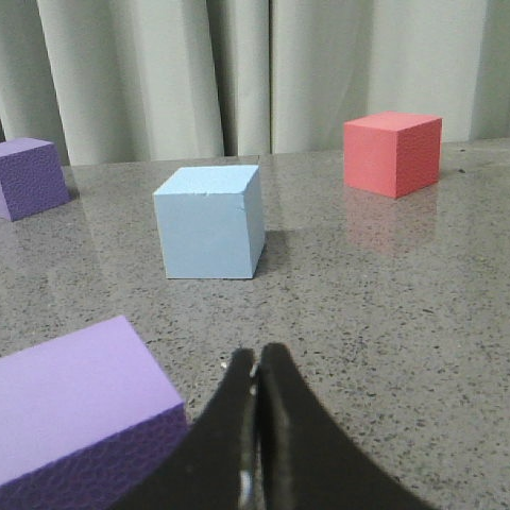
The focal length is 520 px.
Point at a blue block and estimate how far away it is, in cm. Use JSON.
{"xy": [209, 221], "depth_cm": 33.3}
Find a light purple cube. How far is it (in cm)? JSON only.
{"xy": [60, 409], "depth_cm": 15.5}
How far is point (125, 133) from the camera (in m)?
0.674
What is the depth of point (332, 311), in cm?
30.2
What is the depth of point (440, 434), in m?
0.213
